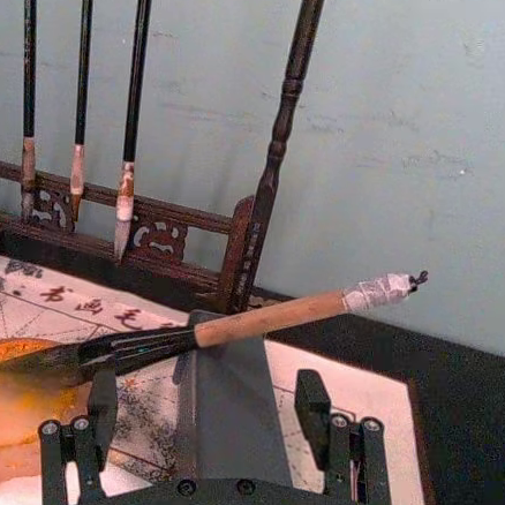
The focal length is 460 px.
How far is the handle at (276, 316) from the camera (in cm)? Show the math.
Actual size: about 12.1 cm
Edges: (196, 337), (425, 279)
Apparent size = sqrt((425 - 196)^2 + (337 - 279)^2) = 236 px
Distance = focal length * actual size / apparent size = 460 * 12.1 / 236 = 23.6 cm
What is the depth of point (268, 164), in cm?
30.6
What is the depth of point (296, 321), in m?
0.236
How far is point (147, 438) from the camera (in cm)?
27.2
